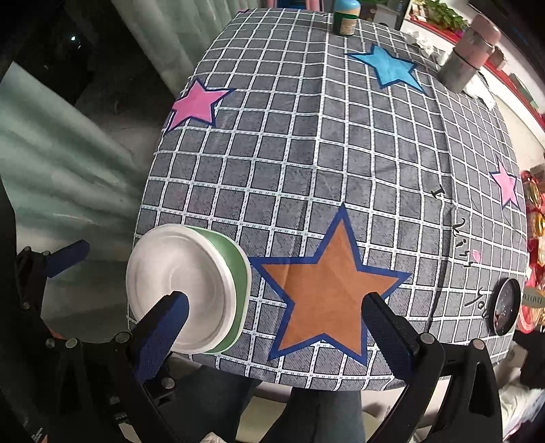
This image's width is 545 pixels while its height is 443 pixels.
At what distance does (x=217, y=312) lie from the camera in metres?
0.201

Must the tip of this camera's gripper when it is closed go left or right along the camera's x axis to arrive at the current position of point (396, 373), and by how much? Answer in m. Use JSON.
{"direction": "right", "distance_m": 0.051}

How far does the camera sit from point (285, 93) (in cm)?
26.7

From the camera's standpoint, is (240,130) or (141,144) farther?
(141,144)

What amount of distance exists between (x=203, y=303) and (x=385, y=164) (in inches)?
11.23

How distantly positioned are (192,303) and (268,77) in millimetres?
346

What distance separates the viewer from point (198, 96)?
27.1 cm

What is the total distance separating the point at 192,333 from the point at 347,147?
0.290 meters

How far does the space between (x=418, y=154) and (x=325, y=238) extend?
19.4 centimetres

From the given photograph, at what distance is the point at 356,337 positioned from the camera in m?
0.218

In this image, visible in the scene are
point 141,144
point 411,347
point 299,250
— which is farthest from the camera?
point 141,144

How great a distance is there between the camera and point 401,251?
228 millimetres

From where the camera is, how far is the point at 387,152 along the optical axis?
9.60 inches

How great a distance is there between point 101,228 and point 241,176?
1.451 ft

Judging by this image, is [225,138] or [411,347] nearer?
[411,347]

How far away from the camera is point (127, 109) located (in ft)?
3.108

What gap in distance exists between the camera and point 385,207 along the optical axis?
0.775 ft

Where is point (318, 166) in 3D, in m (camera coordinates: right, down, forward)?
(0.054, -0.080, 0.245)

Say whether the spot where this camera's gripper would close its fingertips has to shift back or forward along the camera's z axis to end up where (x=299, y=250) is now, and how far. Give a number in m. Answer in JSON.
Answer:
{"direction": "forward", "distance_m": 0.108}

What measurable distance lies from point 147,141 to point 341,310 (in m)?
1.162

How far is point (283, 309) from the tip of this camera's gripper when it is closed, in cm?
11.3

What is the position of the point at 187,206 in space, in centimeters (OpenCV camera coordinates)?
(-11.3, -3.3, 25.4)

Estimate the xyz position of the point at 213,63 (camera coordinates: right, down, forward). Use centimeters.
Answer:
(-11.1, -30.6, 27.9)

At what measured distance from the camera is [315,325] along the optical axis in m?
0.224

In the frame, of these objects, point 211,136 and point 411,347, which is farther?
point 211,136

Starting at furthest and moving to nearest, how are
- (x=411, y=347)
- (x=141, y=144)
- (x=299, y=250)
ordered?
(x=141, y=144) → (x=299, y=250) → (x=411, y=347)

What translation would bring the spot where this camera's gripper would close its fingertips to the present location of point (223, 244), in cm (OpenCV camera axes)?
(-4.9, -2.5, 6.3)
